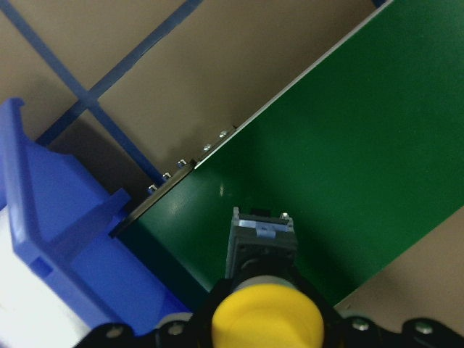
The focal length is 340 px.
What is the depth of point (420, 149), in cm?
23.7
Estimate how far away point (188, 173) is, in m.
0.236
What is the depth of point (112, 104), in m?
0.292
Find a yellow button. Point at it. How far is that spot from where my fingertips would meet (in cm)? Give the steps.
Where the fingertips would meet: pixel (260, 295), depth ≈ 16.0 cm
Yellow button: pixel (270, 315), depth ≈ 11.5 cm
Ahead = object depth − fingertip depth = 11.5 − 16.0 = -4.5 cm
Right of the fingertips ≈ 0.0 cm
Down from the fingertips ≈ -0.9 cm
Straight-line distance = √(ahead² + right² + down²) = √((-4.5)² + 0.0² + (-0.9)²) = 4.6 cm
